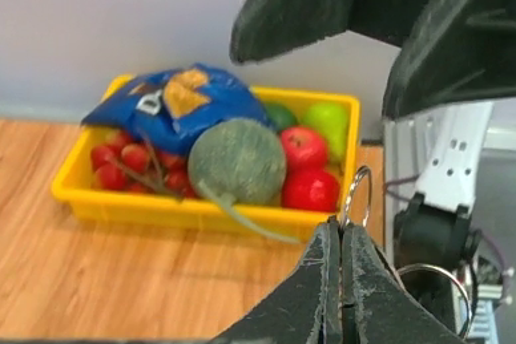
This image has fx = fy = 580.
Q: In the real world, how wide is the green melon?
[A] 24.2 cm [B] 11.9 cm [C] 5.9 cm
A: B
